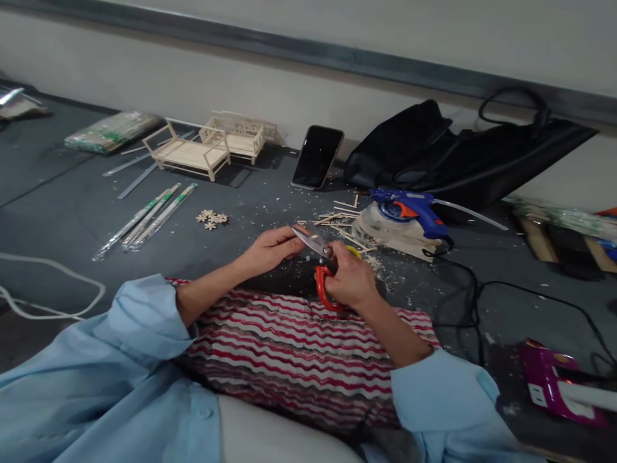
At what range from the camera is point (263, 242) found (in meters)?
0.266

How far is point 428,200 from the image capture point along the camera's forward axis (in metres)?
0.332

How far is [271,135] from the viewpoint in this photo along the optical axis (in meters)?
0.550

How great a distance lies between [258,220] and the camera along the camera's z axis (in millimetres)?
411

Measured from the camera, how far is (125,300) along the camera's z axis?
23.0 centimetres

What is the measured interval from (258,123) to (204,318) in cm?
55.3

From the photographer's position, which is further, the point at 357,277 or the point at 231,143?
the point at 231,143

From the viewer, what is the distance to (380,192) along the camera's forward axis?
32.4 cm

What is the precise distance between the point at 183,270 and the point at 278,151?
470 mm

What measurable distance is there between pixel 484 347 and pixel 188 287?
1.531ft

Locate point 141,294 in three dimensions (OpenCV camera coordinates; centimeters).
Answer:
(-21.0, 10.4, 23.6)

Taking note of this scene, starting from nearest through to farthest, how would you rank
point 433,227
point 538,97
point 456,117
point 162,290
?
point 162,290, point 433,227, point 538,97, point 456,117

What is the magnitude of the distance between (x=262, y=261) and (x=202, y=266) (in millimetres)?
144

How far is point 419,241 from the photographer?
0.461 m

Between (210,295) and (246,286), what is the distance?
0.246 feet

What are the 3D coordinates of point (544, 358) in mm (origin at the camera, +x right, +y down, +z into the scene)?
(345, 248, 341)

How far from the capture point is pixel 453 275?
1.394 ft

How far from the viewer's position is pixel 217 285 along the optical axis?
0.858 ft

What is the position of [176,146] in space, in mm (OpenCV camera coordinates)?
(-306, -259, 439)

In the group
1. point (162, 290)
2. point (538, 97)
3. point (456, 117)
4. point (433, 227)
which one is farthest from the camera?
point (456, 117)

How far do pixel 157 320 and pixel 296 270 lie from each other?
212 mm

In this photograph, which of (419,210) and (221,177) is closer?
(419,210)
